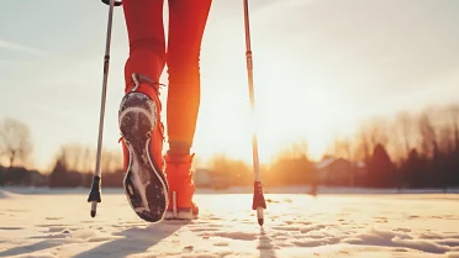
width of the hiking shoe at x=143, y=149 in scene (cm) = 9
